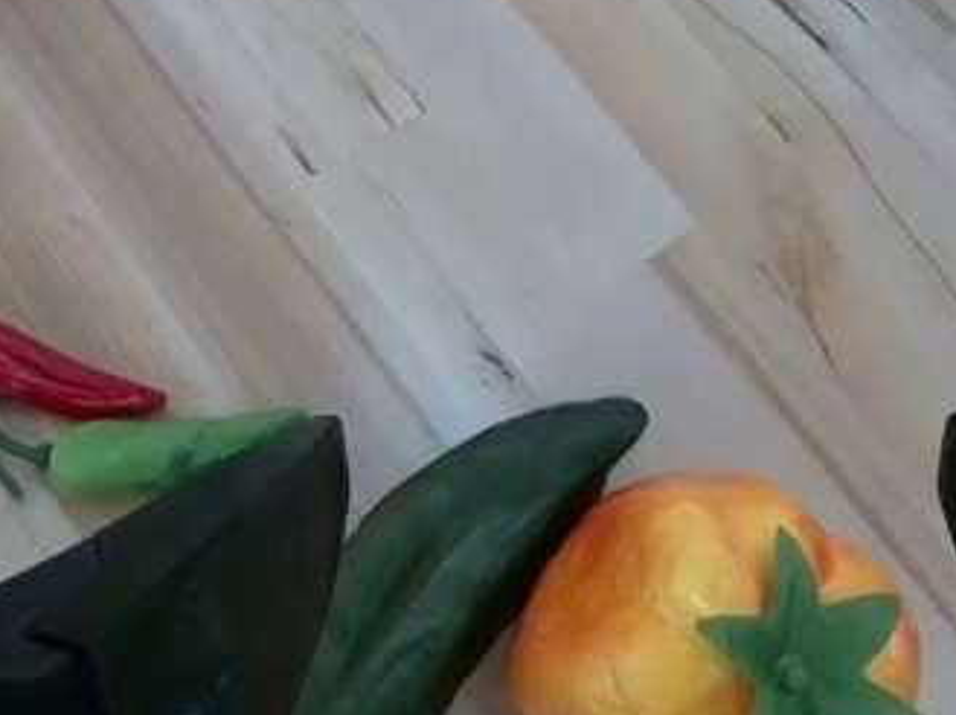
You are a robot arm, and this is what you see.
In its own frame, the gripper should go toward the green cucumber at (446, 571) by 3.6 centimetres left and 6.7 centimetres down.
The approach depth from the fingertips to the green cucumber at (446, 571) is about 6.9 centimetres.
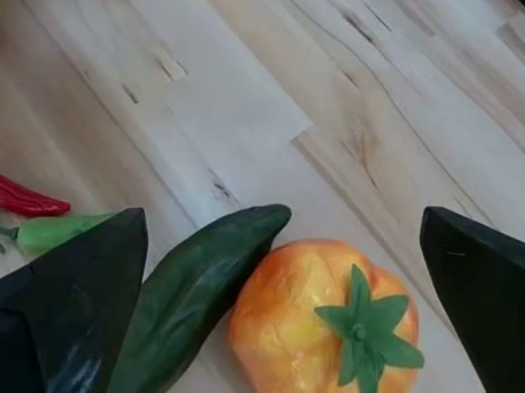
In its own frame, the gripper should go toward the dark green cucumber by 3.3 centimetres left and 7.1 centimetres down.
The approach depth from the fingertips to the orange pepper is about 3.8 centimetres.
